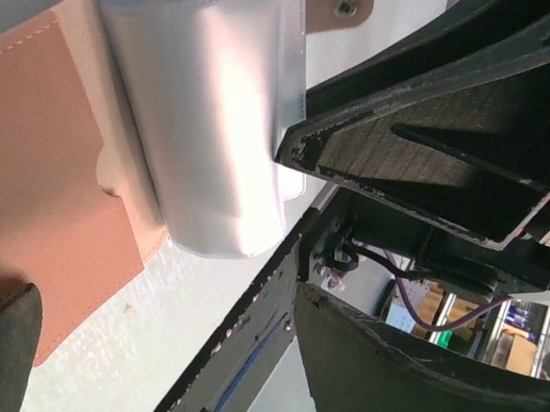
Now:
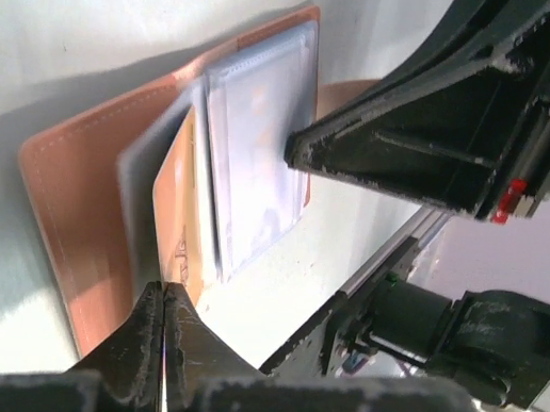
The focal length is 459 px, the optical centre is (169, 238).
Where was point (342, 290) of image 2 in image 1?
[313, 207]
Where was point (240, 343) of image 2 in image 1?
[187, 314]
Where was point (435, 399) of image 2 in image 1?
on the gripper
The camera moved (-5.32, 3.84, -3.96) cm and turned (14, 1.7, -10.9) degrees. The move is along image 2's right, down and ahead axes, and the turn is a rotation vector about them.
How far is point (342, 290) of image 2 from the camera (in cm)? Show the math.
In image 1: (313, 207)
Lens distortion: small
With the camera's turn undone = (313, 207) rotated by (-14, -1.7, 10.9) degrees = (294, 346)
Shift in y = 346 − 290 = 56 px
Pixels from centre = 346 − 238 = 108 px
Depth = (focal length × move down − pixels from centre × move ahead) / shift = (459 × 3.84 − 108 × (-3.96)) / 56 = (1762.56 − (-427.68)) / 56 = 2190.24 / 56 = 39.1 cm
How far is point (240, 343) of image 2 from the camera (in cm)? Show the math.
In image 1: (187, 314)
Lens distortion: small
With the camera's turn undone = (187, 314) rotated by (-14, -1.7, 10.9) degrees = (147, 437)
Shift in y = 437 − 343 = 94 px
Pixels from centre = 437 − 238 = 199 px
Depth = (focal length × move down − pixels from centre × move ahead) / shift = (459 × 3.84 − 199 × (-3.96)) / 94 = (1762.56 − (-788.04)) / 94 = 2550.6 / 94 = 27.1 cm
